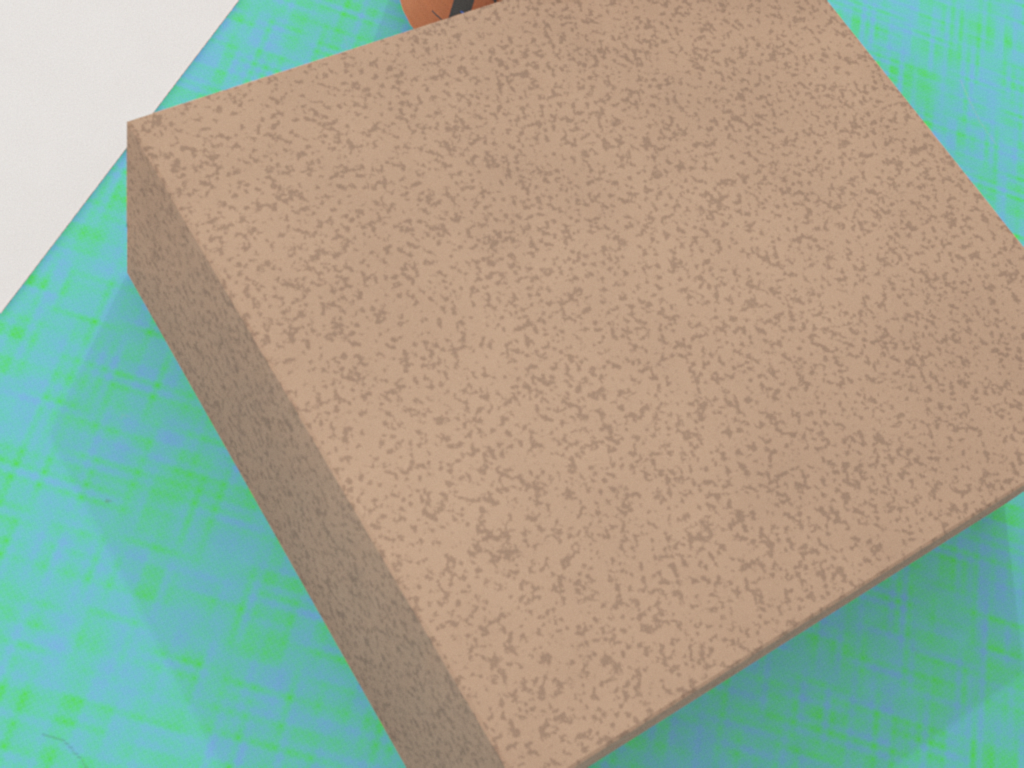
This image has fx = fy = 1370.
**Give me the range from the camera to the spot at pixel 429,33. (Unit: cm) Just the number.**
39.4

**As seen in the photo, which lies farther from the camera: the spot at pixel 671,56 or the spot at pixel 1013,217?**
spot at pixel 1013,217

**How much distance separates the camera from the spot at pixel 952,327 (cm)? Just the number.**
39.1

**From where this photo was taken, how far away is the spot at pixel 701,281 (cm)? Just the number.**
37.7

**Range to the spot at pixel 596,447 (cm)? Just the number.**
34.6

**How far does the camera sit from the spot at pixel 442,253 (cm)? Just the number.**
36.1

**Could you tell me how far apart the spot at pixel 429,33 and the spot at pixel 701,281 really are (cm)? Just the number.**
10.6

